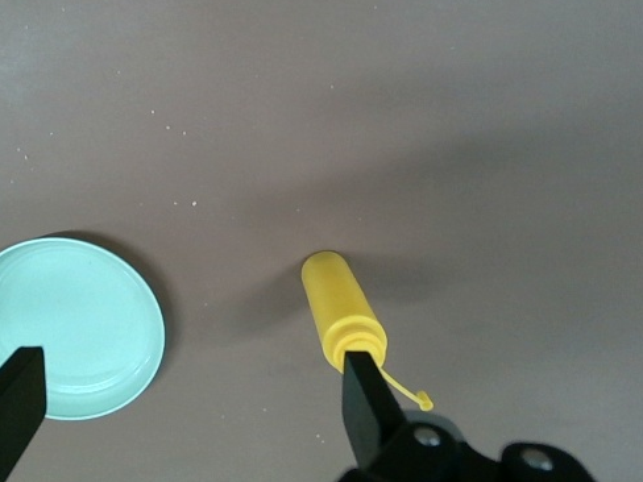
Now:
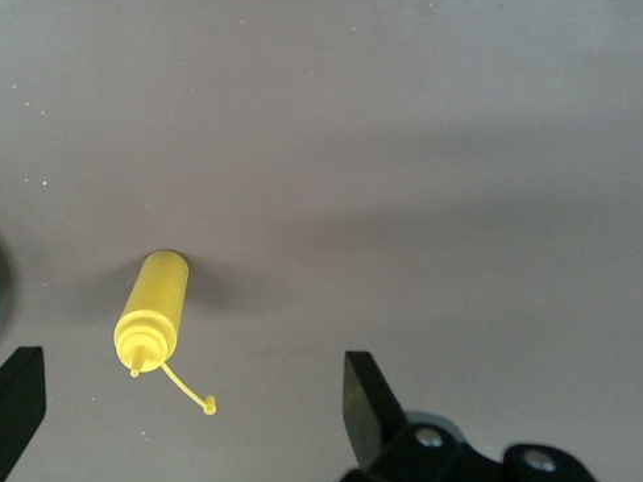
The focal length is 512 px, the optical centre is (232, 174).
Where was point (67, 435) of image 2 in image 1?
[244, 448]
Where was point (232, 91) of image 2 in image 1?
[374, 79]
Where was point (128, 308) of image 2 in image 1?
[324, 317]
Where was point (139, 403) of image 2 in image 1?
[311, 407]
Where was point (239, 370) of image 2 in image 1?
[409, 360]
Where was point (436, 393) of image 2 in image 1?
[617, 354]
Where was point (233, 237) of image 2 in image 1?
[391, 227]
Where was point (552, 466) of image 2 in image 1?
on the gripper
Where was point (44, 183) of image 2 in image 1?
[193, 204]
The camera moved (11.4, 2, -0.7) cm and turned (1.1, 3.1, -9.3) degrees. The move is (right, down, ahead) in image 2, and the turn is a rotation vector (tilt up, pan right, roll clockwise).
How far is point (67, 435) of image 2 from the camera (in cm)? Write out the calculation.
Match in image 1: (244, 448)
Lens distortion: small
Without the rotation = (244, 448) rotated by (-1.1, -3.1, 9.3) degrees = (171, 458)
Shift in x = 171 − 67 = 104 px
Pixels from centre = 171 − 232 = -61 px
Depth = (focal length × move right − pixels from centre × move ahead) ÷ shift = (512 × 11.4 − (-61) × (-0.7)) ÷ 104 = (5836.8 − 42.7) ÷ 104 = 5794.1 ÷ 104 = 55.7 cm
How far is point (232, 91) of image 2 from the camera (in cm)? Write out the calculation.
Match in image 1: (374, 79)
Lens distortion: small
Without the rotation = (374, 79) rotated by (-1.1, -3.1, 9.3) degrees = (357, 112)
Shift in x = 357 − 232 = 125 px
Pixels from centre = 357 − 232 = 125 px
Depth = (focal length × move right − pixels from centre × move ahead) ÷ shift = (512 × 11.4 − 125 × (-0.7)) ÷ 125 = (5836.8 − (-87.5)) ÷ 125 = 5924.3 ÷ 125 = 47.4 cm
